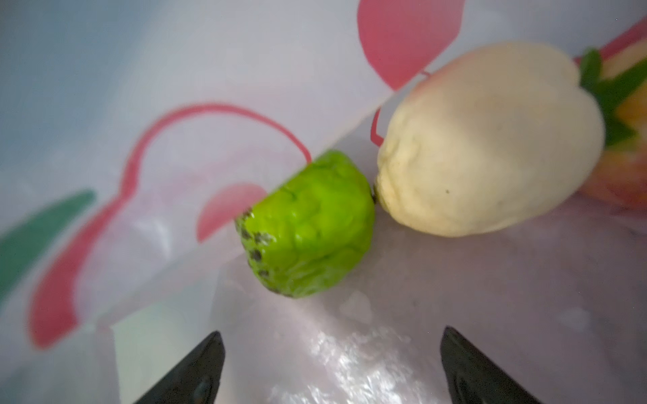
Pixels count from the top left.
Keeping the smooth cream pear-shaped toy fruit seen at (490,140) where it is, which way must the bumpy light green toy fruit seen at (307,227) be moved to reach it, right or left?
right
In the image, to move the smooth cream pear-shaped toy fruit seen at (490,140) to the bumpy light green toy fruit seen at (307,227), is the direction down or up?
down
